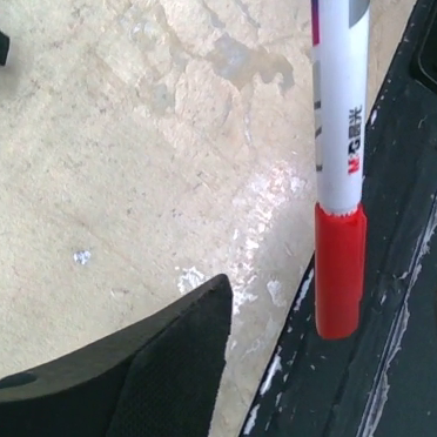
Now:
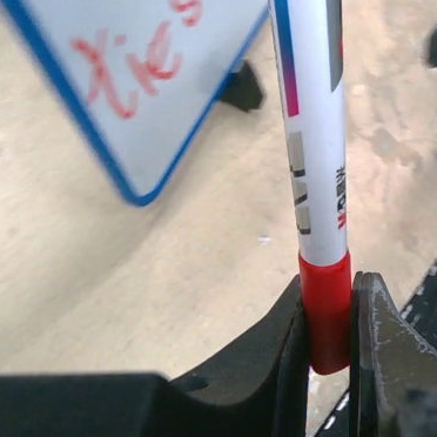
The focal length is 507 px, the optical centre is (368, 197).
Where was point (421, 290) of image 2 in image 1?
hidden
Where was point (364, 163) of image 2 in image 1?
[208, 96]
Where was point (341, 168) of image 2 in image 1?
moved
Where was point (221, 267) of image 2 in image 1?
[22, 320]
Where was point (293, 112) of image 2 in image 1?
moved
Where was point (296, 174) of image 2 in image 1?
moved
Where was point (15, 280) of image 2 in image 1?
out of view
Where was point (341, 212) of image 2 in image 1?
moved
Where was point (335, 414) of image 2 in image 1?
on the gripper
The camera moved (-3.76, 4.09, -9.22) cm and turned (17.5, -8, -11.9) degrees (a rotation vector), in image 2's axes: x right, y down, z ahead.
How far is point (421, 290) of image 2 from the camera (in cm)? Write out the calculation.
Same point in image 1: hidden, so can't triangulate
Depth by eye ≈ 34.8 cm
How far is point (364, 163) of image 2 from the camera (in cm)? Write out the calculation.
Same point in image 1: (208, 96)
Lens distortion: small
Corrected for the turn = (208, 96) rotated by (-17.5, 8, 11.9) degrees = (293, 230)
Disparity in x = 293 − 364 = -71 px
Pixels from centre = 293 − 368 = -75 px
Depth = (focal length × move right − pixels from centre × move ahead) ÷ disparity = (507 × (-3.76) − (-75) × (-9.22)) ÷ (-71) = (-1906.32 − 691.5) ÷ (-71) = -2597.82 ÷ (-71) = 36.6 cm
